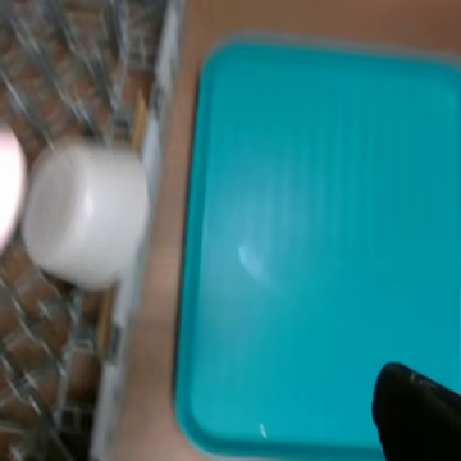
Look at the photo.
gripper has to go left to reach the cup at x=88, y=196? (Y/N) Y.
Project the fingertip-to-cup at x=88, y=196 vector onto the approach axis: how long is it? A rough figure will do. Approximately 19 centimetres.
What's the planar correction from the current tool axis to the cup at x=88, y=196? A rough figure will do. 6 centimetres left, 3 centimetres down.
